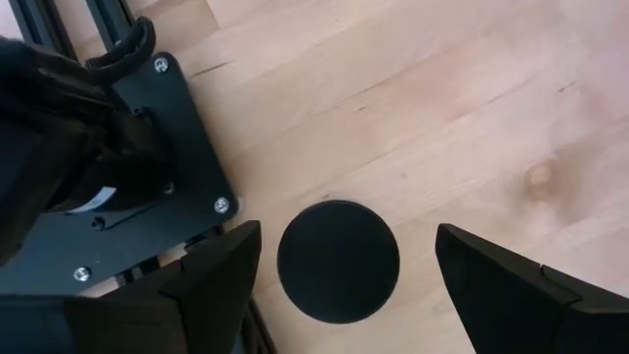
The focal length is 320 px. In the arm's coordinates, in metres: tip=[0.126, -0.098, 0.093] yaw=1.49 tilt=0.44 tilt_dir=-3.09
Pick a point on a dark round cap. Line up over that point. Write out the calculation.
Dark round cap: pixel (337, 255)
Going straight down, the gripper lands at: (346, 233)
Error right in the picture ≈ -0.003 m
Error up in the picture ≈ -0.008 m
Picture right, in the arm's axes = (cos(yaw), sin(yaw)) = (cos(1.49), sin(1.49)) = (0.081, 0.997)
Picture up, in the arm's axes = (-sin(yaw), cos(yaw)) = (-0.997, 0.081)
Move = error right × picture right + error up × picture up = -0.003 × (0.081, 0.997) + (-0.008) × (-0.997, 0.081) = (0.008, -0.004) m
New position = tip + move = (0.126, -0.098) + (0.008, -0.004) = (0.134, -0.102) m
Length of the move = √(0.008² + (-0.004)²) = 0.009 m
Lined up already (within 0.02 m)? 0.009 < 0.02, so yes
